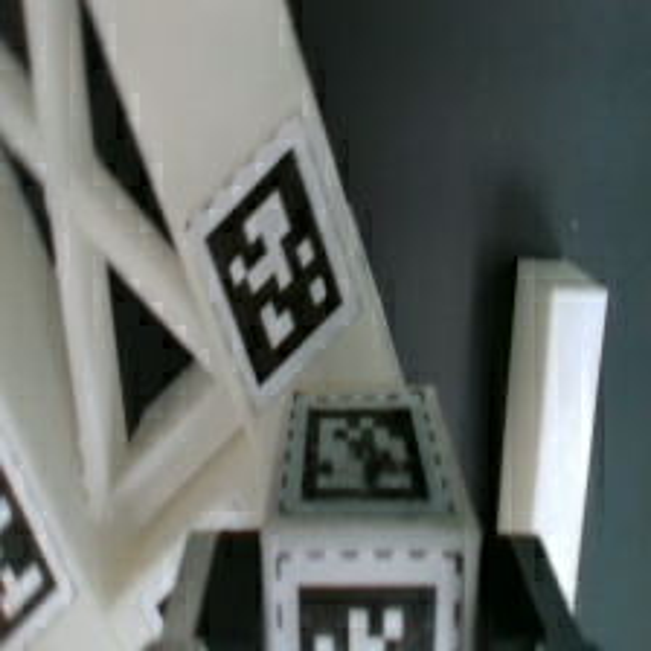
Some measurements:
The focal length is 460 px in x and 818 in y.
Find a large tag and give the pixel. 277,257
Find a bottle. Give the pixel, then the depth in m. I don't see a bottle.
